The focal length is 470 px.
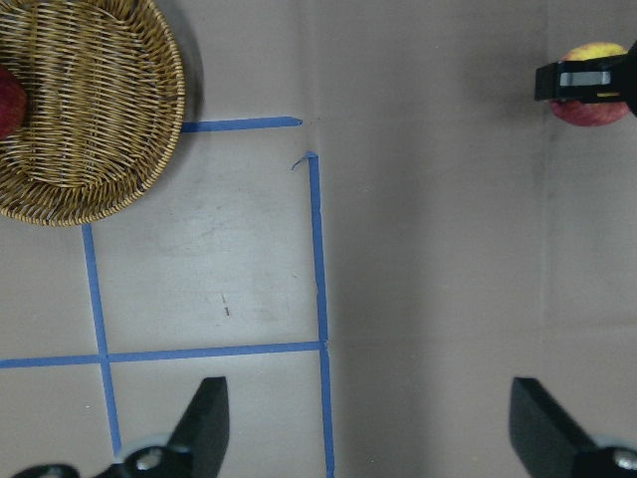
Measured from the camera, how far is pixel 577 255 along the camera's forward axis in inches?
19.07

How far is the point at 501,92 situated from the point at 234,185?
277 mm

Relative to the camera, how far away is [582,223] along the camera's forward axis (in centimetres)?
47.8

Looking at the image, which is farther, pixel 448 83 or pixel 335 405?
pixel 335 405

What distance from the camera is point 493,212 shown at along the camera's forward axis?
0.474 meters

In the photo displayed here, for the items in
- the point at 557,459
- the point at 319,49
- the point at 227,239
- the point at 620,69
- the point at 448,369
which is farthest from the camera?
the point at 448,369

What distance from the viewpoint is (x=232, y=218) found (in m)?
0.470

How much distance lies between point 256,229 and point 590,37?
0.375 metres

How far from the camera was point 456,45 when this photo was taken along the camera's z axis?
44.4 cm

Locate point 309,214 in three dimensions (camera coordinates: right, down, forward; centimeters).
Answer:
(-1.8, -2.4, 47.1)

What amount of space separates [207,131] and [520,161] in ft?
1.022

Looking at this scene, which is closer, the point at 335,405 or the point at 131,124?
the point at 131,124

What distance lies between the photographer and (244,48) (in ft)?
1.444

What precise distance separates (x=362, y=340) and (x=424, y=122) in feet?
0.763

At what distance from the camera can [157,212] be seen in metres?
0.467

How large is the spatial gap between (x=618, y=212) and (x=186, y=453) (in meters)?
0.506

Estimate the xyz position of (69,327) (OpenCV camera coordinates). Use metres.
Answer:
(-0.271, 0.093, 0.487)

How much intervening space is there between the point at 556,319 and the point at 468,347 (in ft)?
0.325

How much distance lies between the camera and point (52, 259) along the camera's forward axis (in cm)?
47.3

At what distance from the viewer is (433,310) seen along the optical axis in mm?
492

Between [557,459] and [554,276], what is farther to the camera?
[554,276]

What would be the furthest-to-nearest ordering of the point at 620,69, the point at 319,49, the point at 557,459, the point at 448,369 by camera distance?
the point at 448,369 > the point at 319,49 > the point at 620,69 > the point at 557,459

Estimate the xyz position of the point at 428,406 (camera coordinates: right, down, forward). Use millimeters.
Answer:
(112, 185, 512)
